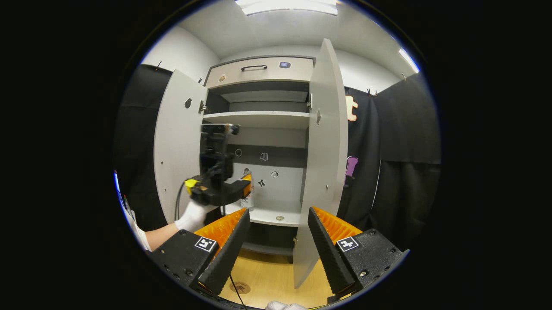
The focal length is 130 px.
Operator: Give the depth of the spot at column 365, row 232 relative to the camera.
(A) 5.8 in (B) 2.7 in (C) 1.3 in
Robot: B
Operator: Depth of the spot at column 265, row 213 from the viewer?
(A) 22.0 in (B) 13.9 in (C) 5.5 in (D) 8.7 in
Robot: A
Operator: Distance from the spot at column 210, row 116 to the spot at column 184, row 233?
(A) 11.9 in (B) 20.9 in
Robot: B
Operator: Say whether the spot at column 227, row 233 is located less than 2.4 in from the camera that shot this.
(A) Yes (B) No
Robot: B
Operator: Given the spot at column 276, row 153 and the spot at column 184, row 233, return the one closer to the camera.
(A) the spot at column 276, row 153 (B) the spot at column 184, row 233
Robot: B
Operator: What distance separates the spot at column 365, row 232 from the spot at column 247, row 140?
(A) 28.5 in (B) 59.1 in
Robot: A
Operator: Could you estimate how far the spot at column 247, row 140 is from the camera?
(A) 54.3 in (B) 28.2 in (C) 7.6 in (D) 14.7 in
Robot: B
